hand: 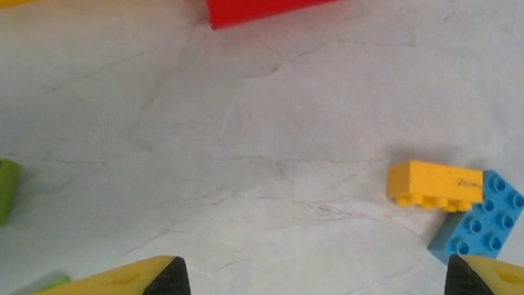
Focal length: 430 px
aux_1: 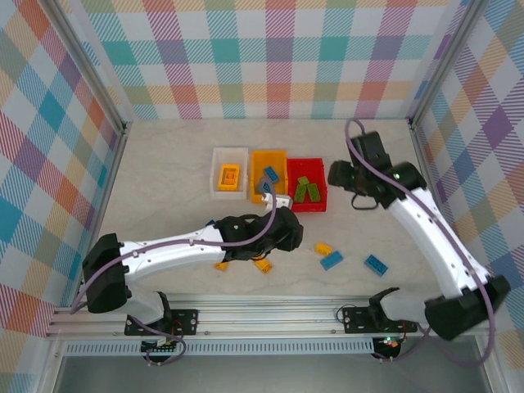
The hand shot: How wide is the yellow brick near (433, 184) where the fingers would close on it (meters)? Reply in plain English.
Roughly 0.03 metres.
